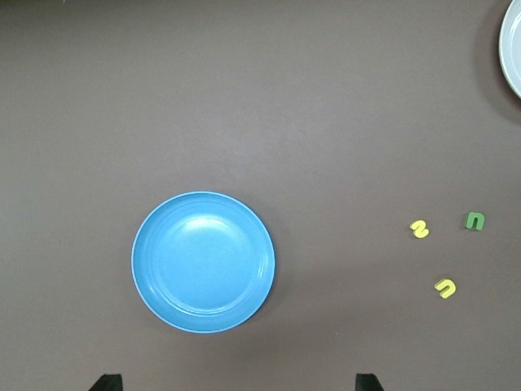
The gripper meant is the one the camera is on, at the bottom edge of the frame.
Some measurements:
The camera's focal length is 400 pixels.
the blue plate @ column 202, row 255 forward distance from tips along the gripper's pointing direction: 397 mm
the blue plate lateral offset from the fingertips: Left by 79 mm
